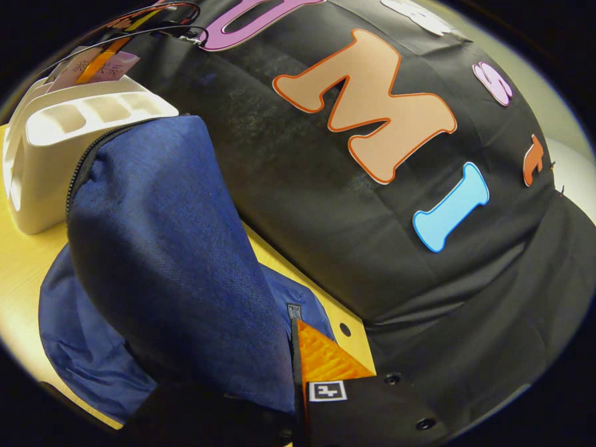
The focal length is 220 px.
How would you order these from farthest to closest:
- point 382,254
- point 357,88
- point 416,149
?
point 382,254 → point 416,149 → point 357,88

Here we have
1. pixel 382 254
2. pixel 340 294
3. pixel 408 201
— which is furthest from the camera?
pixel 340 294

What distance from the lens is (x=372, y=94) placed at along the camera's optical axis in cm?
35.8

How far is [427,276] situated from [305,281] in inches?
15.57

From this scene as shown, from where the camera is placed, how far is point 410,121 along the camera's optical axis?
1.248ft

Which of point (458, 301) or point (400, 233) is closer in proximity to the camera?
point (400, 233)

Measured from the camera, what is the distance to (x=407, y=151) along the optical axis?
423mm

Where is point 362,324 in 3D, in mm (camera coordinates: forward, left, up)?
(659, -231, -401)

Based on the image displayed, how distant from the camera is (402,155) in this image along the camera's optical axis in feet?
1.411

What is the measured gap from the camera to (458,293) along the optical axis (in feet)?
1.949

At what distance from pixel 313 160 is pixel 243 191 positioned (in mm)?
186

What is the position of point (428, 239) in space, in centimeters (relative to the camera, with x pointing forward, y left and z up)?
(52.9, -37.0, -4.8)

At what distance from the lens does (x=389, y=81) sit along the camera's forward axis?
0.332 m

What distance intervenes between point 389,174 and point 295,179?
0.218 m

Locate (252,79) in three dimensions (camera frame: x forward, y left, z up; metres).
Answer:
(0.368, 0.095, 0.367)

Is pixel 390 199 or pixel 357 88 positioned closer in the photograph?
pixel 357 88

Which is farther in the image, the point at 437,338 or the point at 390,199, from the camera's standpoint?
the point at 437,338

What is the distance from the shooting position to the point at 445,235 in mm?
519

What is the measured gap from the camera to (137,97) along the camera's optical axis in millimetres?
200

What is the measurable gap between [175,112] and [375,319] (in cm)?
87.8

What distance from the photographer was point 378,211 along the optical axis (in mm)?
502

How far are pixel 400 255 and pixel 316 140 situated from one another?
41.4 centimetres

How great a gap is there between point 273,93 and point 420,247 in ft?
1.908
